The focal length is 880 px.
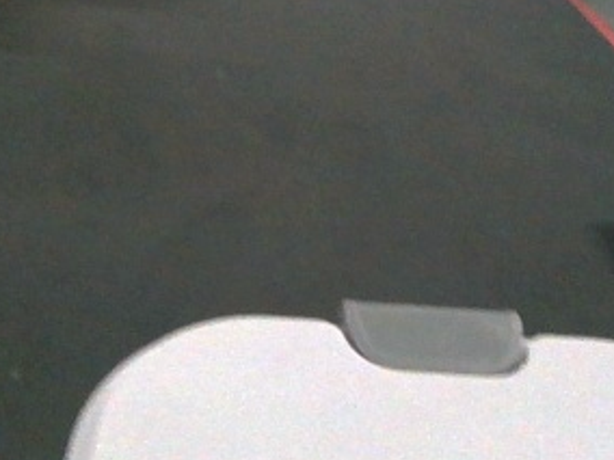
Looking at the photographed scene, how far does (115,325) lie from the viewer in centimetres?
55.0

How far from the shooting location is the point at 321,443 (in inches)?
10.81

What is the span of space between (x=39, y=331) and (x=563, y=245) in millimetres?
402

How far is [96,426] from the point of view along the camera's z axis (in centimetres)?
27.7

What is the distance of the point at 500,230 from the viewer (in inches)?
27.80

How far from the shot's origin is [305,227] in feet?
2.21

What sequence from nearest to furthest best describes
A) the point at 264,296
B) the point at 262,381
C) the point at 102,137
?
the point at 262,381
the point at 264,296
the point at 102,137

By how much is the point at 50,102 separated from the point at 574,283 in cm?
47.1

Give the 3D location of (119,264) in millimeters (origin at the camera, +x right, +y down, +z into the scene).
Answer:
(-129, 23, 601)

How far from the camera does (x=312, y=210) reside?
2.280 ft

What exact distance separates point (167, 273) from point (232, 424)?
1.098ft

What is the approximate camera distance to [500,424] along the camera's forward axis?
289 mm

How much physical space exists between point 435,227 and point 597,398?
398 millimetres

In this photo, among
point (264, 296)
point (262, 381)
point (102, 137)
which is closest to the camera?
point (262, 381)

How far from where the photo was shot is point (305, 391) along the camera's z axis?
0.29 meters

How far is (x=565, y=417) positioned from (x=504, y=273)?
1.214 feet

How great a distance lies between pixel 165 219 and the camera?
65.4 centimetres

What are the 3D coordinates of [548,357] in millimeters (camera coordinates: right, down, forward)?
(84, 44, 316)

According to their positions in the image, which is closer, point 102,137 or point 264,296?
point 264,296

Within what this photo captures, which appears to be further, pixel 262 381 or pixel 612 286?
pixel 612 286

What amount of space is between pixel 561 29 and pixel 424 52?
0.763 ft

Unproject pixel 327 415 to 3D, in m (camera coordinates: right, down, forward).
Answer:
(0.006, 0.058, 0.284)
